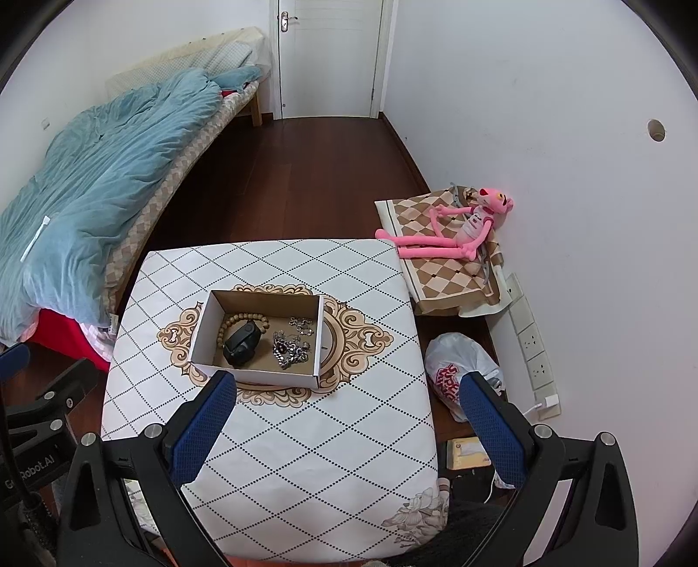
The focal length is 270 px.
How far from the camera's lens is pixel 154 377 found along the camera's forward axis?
0.364 meters

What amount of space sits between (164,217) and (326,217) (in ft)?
3.098

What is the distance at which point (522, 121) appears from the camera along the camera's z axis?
0.536m

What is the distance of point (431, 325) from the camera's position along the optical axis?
0.913 metres

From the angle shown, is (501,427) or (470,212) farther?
(470,212)

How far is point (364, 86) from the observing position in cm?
180.1

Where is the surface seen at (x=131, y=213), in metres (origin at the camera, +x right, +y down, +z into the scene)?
(-0.594, -0.230, 0.540)

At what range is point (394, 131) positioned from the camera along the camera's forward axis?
1.771 m

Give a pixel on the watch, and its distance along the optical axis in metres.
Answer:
[240,343], 0.362 metres

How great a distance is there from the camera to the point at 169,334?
16.15 inches

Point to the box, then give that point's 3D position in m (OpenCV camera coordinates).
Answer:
(261, 377), at (-0.115, 0.109, 0.341)

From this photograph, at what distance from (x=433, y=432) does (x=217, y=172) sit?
1801 mm

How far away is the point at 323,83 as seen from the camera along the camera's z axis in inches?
68.81

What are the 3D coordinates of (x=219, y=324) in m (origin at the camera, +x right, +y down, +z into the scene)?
(-0.215, 0.047, 0.416)

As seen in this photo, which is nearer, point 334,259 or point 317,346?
point 317,346

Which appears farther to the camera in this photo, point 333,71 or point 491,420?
point 333,71

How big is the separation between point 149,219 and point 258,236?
0.588m

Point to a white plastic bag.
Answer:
[458, 371]

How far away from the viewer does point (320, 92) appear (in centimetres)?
182.9

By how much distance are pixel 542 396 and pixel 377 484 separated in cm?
56.2
